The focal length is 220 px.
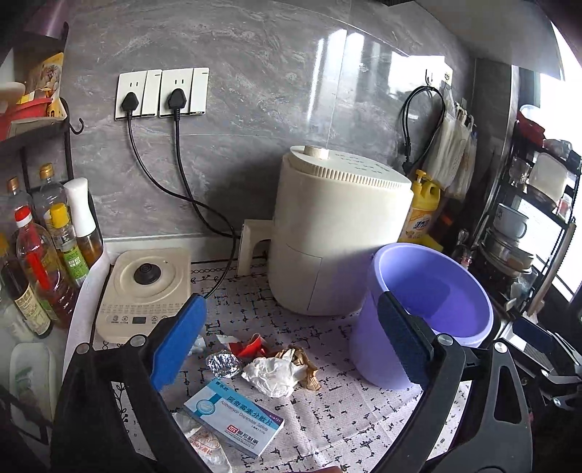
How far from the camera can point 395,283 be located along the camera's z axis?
0.339m

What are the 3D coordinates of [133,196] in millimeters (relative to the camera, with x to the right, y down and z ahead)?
(-315, -74, 366)

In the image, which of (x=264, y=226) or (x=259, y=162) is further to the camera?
(x=259, y=162)

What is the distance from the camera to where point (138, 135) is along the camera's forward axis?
31.4 centimetres

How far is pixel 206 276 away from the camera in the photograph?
427 mm

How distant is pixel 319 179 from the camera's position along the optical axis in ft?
0.855

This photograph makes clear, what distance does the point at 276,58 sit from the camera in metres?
0.328

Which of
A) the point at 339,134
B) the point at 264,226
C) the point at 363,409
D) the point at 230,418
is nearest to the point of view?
the point at 230,418

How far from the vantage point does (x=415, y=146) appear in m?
0.539

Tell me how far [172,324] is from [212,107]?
0.385m

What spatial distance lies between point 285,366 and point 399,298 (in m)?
0.229

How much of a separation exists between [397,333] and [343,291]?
267mm

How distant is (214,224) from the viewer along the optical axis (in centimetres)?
46.3

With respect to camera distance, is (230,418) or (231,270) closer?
(230,418)

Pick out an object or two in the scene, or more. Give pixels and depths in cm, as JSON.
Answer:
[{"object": "red scrap", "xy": [251, 347], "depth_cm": 26.4}, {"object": "purple bucket", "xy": [429, 301], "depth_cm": 32.5}, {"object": "crumpled white tissue", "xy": [272, 375], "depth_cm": 24.1}, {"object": "flat blue-and-white medicine box", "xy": [235, 422], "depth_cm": 17.9}, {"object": "patterned counter", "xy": [346, 418], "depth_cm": 21.9}]

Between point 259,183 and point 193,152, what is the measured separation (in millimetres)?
152

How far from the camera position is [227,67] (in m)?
0.311

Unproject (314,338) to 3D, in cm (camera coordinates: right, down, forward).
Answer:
(4.0, 17.4, 34.0)
